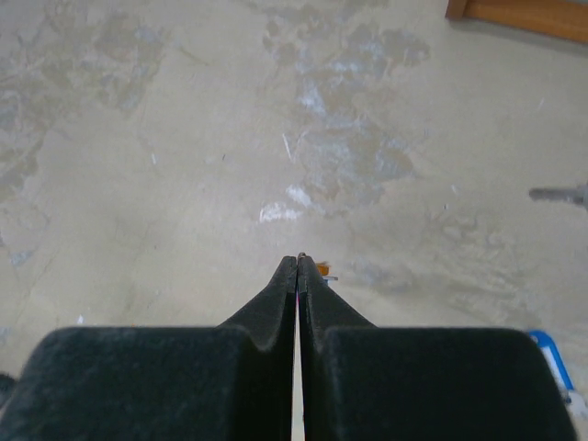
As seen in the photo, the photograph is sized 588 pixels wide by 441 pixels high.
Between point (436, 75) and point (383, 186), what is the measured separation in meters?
0.09

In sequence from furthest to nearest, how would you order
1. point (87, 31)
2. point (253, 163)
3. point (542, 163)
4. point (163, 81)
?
point (87, 31), point (163, 81), point (253, 163), point (542, 163)

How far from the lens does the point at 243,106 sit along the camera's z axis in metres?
0.28

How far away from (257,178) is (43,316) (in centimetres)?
22.9

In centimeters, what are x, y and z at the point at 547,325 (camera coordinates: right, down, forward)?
(15.7, 6.4, 22.7)

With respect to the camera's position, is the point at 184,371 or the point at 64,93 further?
the point at 64,93

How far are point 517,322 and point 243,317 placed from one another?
21.6cm

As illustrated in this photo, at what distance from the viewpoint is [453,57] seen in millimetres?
250

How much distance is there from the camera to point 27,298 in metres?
0.32

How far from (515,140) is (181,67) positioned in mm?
261

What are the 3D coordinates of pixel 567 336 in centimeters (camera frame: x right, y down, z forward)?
(16.8, 7.0, 22.4)

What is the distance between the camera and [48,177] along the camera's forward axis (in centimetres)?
32.3

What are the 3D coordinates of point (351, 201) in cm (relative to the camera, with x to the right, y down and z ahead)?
(3.7, -1.7, 26.0)

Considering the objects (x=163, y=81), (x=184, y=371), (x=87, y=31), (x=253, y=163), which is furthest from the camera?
(x=87, y=31)

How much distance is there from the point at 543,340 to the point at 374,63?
0.22 metres

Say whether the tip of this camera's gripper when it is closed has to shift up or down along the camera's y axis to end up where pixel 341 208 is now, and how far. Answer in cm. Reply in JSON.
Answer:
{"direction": "up", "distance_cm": 2.8}

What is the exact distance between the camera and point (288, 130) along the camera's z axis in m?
0.27

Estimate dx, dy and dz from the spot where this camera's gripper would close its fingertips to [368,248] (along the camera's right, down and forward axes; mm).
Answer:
(50, 1, 106)

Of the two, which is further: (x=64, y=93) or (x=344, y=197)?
(x=64, y=93)

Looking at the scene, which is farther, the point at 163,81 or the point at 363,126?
the point at 163,81

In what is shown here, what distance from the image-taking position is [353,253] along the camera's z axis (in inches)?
10.14

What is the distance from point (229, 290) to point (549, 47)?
28.0cm

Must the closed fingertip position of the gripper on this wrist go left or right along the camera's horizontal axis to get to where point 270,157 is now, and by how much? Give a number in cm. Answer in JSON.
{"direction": "left", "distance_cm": 2.1}

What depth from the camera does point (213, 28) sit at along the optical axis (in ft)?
0.97

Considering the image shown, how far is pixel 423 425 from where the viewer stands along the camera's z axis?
2.9cm

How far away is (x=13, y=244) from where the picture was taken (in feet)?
1.07

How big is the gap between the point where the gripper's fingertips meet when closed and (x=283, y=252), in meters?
0.12
